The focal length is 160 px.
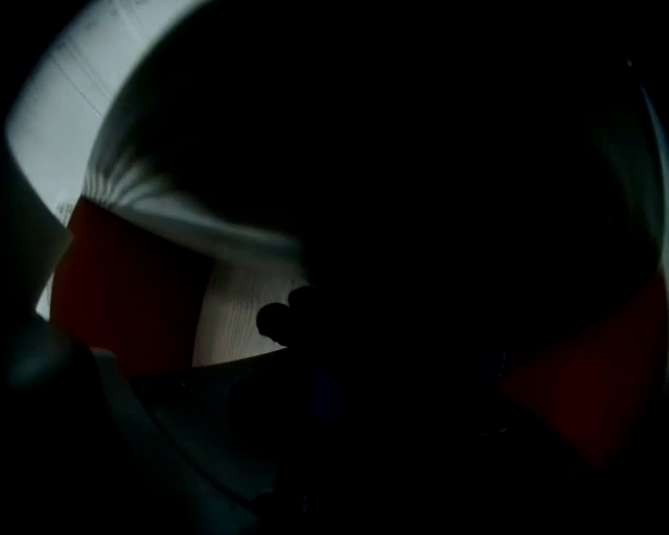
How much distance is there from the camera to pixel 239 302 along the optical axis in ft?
0.427

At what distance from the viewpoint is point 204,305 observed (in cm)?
13.0

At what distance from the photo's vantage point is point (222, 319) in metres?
0.126

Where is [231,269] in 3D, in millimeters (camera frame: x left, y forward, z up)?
(100, 138, -4)

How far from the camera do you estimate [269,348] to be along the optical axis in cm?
11.8

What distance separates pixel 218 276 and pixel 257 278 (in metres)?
0.046

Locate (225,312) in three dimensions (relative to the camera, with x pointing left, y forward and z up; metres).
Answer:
(0.102, 0.128, -0.045)

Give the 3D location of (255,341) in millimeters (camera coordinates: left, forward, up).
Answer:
(67, 120, -65)

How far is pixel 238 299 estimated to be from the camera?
5.15 inches

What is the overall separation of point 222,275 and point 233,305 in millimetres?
34

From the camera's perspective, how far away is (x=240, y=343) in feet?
0.394

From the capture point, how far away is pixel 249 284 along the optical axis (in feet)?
0.438

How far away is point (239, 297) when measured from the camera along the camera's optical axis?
0.431 ft

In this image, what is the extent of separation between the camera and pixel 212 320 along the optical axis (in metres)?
0.126
